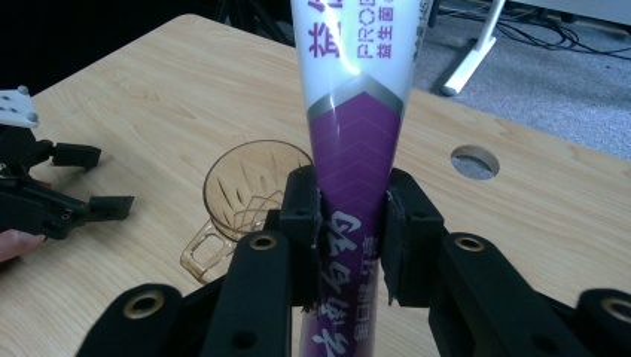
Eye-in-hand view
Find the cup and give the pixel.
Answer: column 246, row 195
